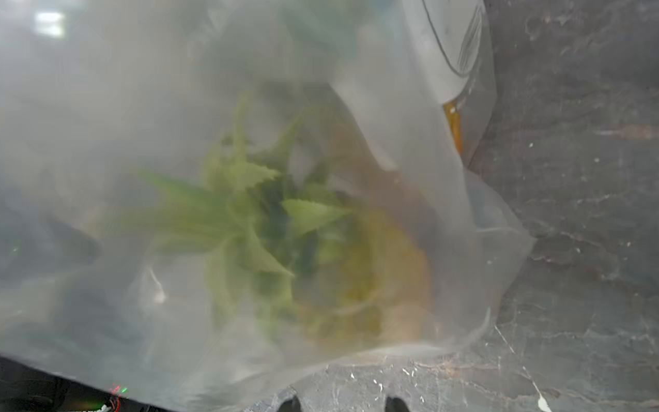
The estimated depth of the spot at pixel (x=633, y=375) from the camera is 20 cm.
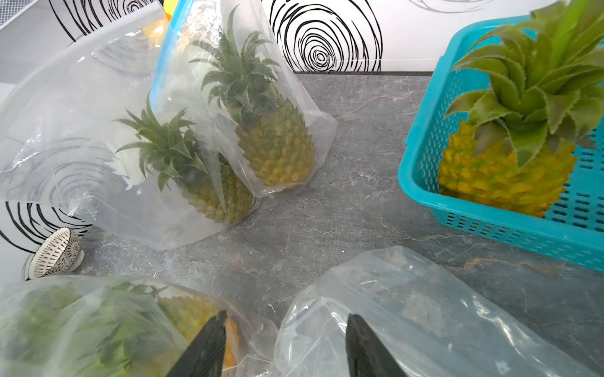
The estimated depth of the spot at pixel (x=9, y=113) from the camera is 20 cm.
